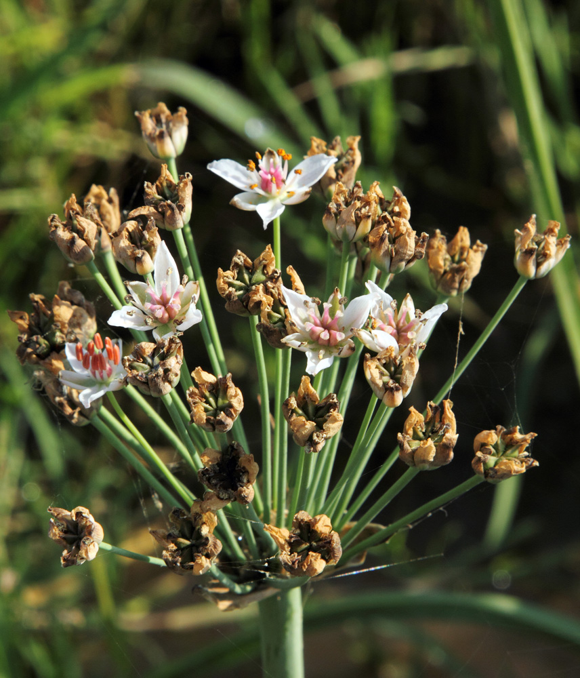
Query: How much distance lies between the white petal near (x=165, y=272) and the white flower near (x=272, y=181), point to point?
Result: ~32 mm
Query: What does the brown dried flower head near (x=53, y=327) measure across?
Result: ~15 mm
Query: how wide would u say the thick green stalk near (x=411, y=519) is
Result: ~2 mm
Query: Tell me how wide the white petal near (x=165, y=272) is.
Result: ~5 mm
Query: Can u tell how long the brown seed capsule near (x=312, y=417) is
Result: ~14 mm
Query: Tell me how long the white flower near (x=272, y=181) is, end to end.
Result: ~27 mm
